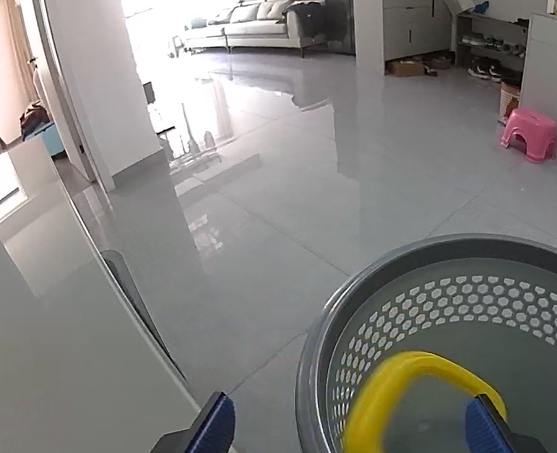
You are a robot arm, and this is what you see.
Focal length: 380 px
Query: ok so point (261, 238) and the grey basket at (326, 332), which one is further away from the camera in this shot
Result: point (261, 238)
